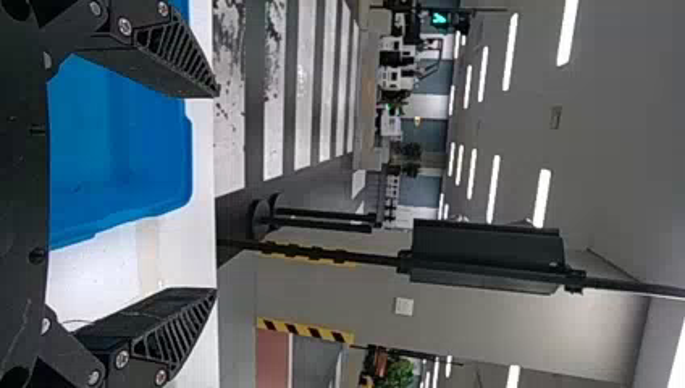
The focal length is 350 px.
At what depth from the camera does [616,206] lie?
264.7 cm

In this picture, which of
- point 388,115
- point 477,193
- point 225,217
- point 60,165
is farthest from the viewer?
point 388,115

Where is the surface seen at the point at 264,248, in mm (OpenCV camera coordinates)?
(-416, 294, 1850)

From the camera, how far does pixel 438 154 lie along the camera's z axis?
1140.6cm

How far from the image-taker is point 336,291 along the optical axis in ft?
8.64

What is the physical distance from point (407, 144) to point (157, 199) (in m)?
11.43

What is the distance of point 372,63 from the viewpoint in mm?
7131

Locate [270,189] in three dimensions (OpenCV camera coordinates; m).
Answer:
(-0.605, -0.023, 2.930)

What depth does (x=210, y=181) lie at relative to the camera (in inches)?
26.48

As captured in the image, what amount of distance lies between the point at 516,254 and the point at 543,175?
2.91 meters

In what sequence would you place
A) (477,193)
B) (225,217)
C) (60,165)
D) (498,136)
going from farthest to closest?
(477,193), (498,136), (225,217), (60,165)

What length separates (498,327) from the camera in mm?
2426

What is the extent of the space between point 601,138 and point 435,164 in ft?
28.15

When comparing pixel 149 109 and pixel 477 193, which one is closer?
pixel 149 109

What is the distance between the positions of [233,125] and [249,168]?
0.38m

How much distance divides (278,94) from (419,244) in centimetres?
182.2

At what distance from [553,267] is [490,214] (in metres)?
4.97

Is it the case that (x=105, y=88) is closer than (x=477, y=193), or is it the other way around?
(x=105, y=88)

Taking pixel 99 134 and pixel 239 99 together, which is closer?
pixel 99 134

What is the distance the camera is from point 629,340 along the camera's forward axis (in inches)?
88.71

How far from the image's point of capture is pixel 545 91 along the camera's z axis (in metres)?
4.31

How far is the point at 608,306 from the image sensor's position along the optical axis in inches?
88.39

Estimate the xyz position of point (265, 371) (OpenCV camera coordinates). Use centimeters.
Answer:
(-73.8, 170.9, 332.8)
